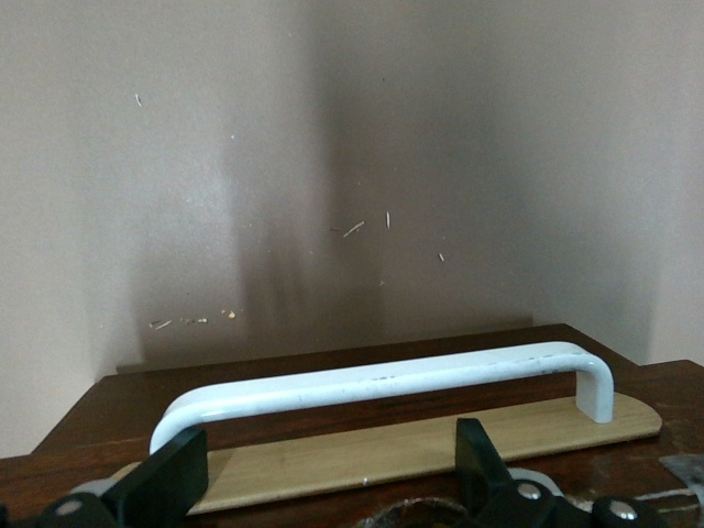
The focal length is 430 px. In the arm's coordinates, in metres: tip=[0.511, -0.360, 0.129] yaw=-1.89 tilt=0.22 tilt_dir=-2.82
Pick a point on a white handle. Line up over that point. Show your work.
White handle: at (385, 380)
Spot straight below the gripper: (313, 307)
Offset right in the picture ≈ 0.020 m
Offset up in the picture ≈ 0.027 m (as if seen from straight overhead; perspective puts the point's pixel below the landing spot)
Picture right, in the arm's axes = (cos(yaw), sin(yaw)) = (cos(-1.89), sin(-1.89)) = (-0.314, -0.949)
Picture up, in the arm's axes = (-sin(yaw), cos(yaw)) = (0.949, -0.314)
Move = offset right × picture right + offset up × picture up = 0.020 × (-0.314, -0.949) + 0.027 × (0.949, -0.314) = (0.019, -0.027) m
Target = tip + move = (0.511, -0.360) + (0.019, -0.027) = (0.530, -0.387) m
Length of the move = √(0.019² + (-0.027)²) = 0.033 m
Lined up before moving (within 0.02 m)? 0.033 ≥ 0.02, so no
